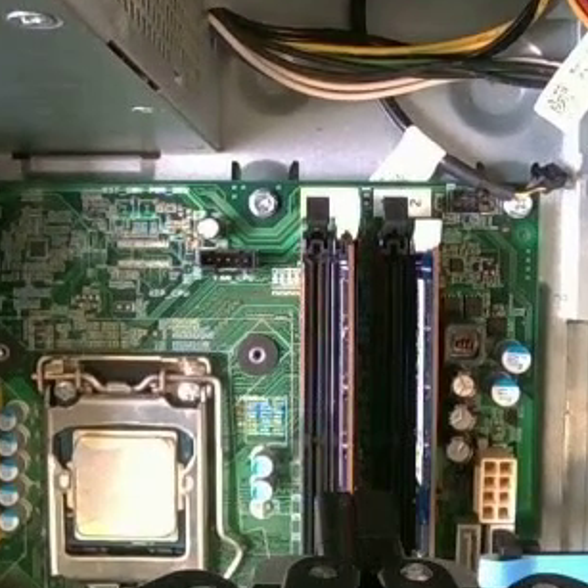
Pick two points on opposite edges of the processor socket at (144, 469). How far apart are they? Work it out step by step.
Real size: about 4.6 cm
Endpoints: (48, 469), (207, 469)
Size in pixels = 207 - 48 = 159 px
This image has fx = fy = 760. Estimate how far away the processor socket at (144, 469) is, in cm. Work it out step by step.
Depth = focal length * real size / size in pixels = 760 * 4.6 / 159 = 22.0 cm
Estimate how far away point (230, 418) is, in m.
0.22
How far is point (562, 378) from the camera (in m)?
0.23
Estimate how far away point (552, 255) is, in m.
0.22
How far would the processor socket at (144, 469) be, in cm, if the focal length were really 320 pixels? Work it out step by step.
Depth = focal length * real size / size in pixels = 320 * 4.6 / 159 = 9.3 cm
